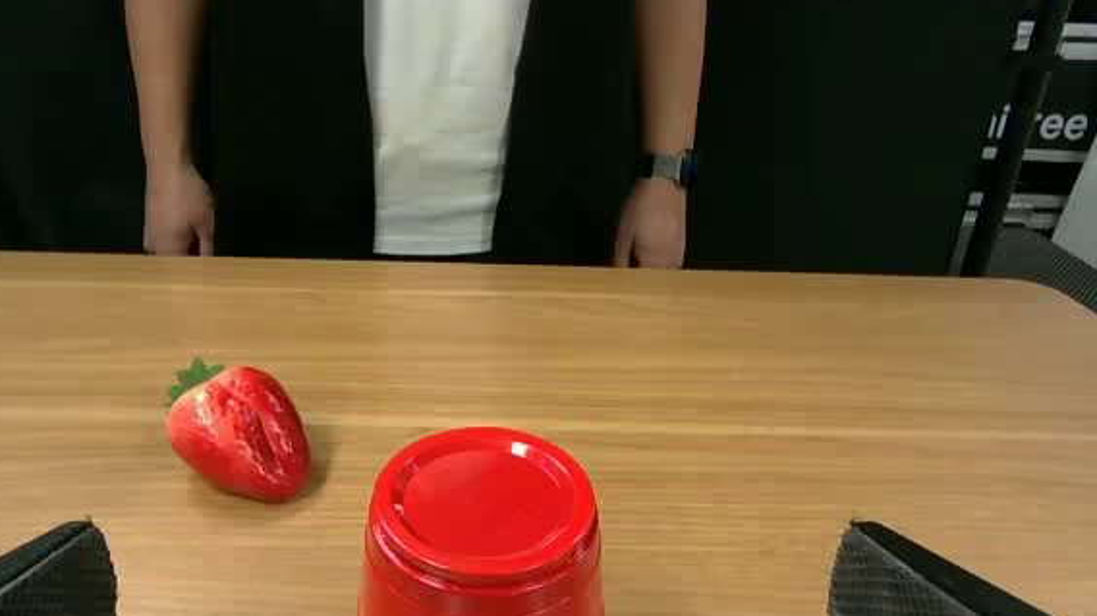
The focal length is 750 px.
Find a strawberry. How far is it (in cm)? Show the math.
Location: (234, 421)
Opposite edges: (166, 420), (305, 441)
Apparent size = √((305 − 166)² + (441 − 420)²) = 141 px
Actual size ≈ 6.9 cm
Depth = focal length × actual size / apparent size = 750 × 6.9 / 141 = 36.7 cm
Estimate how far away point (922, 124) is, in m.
0.807
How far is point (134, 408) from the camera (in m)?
0.442
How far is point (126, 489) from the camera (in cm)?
37.8
